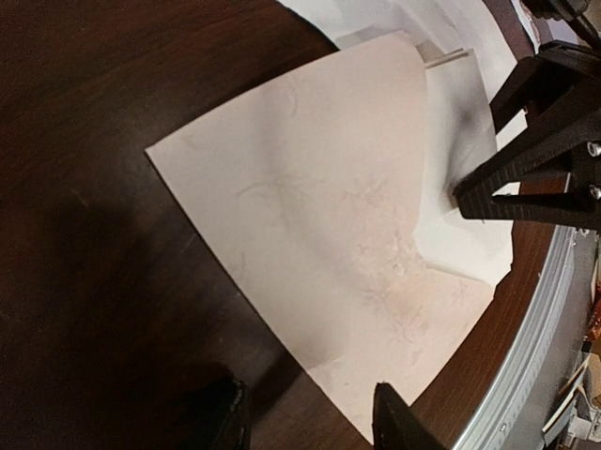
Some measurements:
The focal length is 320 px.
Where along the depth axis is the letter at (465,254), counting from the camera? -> 0.155 m.
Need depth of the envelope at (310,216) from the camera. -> 0.105 m.
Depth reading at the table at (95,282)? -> 0.072 m.
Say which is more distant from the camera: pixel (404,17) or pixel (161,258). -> Pixel (404,17).
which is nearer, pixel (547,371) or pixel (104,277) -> Pixel (104,277).
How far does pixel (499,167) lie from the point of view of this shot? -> 0.107 m.
